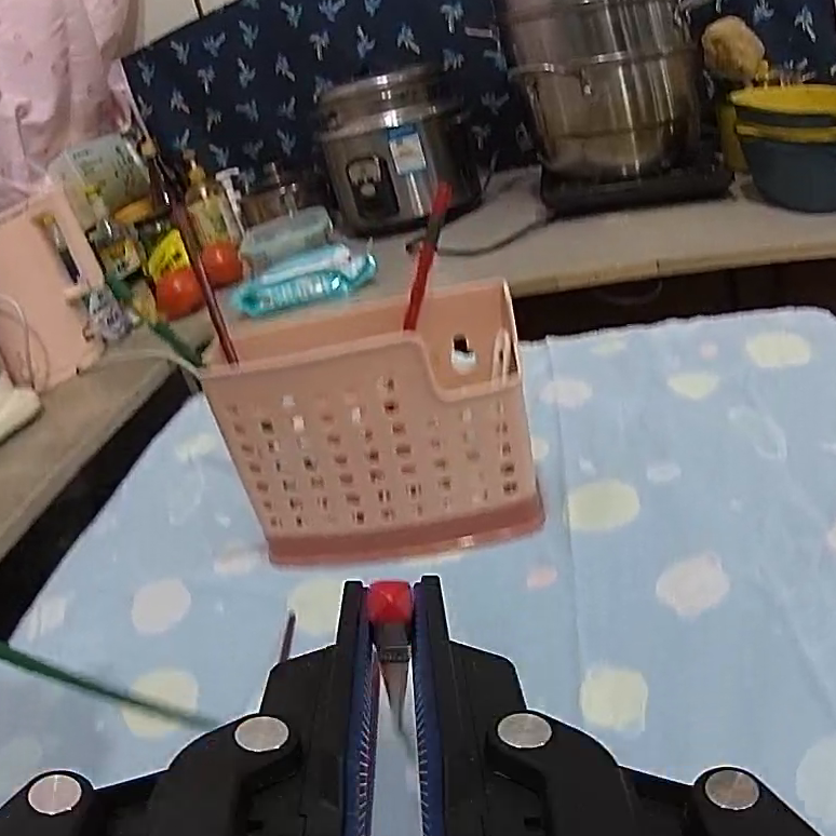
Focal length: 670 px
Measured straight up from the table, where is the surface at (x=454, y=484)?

4.2 cm

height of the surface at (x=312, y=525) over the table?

2.9 cm

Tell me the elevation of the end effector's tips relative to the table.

17.9 cm

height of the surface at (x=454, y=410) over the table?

9.1 cm

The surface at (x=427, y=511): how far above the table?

2.7 cm

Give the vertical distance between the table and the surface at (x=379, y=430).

8.8 cm

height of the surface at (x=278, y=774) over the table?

21.0 cm

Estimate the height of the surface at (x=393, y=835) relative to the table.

0.0 cm

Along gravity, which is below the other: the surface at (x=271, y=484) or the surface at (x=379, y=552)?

The surface at (x=379, y=552)

